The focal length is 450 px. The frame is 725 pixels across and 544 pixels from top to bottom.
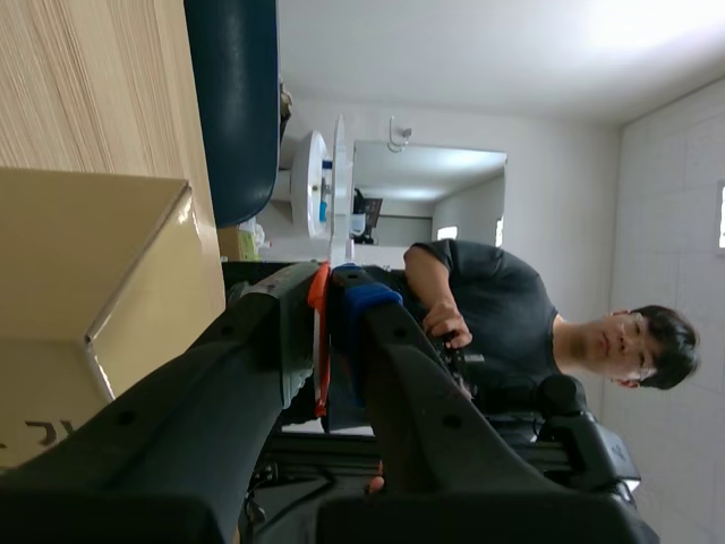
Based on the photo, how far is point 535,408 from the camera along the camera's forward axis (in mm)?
993

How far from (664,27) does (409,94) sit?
118.6cm

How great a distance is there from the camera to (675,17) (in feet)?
5.155

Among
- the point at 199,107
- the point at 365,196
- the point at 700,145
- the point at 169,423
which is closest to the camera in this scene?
the point at 169,423

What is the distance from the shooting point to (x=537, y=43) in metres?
1.818

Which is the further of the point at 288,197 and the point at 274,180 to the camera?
the point at 288,197

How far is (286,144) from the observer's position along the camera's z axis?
2.529 meters

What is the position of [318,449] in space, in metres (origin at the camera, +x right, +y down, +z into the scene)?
(-0.096, 0.342, 0.842)

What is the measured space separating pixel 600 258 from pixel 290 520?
2.448 meters

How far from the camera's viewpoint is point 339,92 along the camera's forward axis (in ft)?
8.120

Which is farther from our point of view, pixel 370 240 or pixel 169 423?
pixel 370 240

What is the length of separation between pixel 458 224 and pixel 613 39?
1.536 meters

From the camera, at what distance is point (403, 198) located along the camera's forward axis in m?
3.055

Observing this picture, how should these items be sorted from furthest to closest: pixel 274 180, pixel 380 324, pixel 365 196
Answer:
pixel 365 196 → pixel 274 180 → pixel 380 324

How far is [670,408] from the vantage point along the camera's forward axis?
2.172 metres

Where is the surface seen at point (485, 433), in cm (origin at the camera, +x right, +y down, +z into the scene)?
(1.7, 2.4, 6.4)

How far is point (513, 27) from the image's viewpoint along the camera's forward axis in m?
1.718

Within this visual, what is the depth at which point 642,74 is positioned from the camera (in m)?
1.988

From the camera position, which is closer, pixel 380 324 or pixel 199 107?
pixel 380 324

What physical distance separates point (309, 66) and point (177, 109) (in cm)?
195.5

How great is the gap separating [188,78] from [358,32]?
161.0 cm

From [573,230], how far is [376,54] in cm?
154.2

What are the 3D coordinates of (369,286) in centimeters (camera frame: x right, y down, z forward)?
(0.0, 0.4, 10.5)
